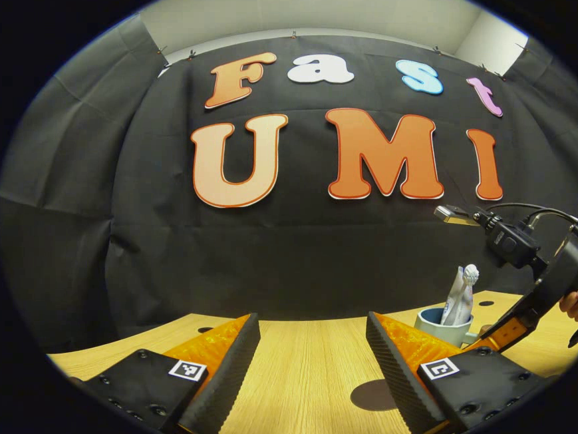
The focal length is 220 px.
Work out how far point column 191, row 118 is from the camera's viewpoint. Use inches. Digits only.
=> 26
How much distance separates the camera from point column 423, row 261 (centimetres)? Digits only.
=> 57
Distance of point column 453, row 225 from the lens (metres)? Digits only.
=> 0.56
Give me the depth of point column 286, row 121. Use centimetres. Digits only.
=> 61
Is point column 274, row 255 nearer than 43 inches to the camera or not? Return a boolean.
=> True
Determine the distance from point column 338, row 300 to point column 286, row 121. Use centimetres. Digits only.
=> 65
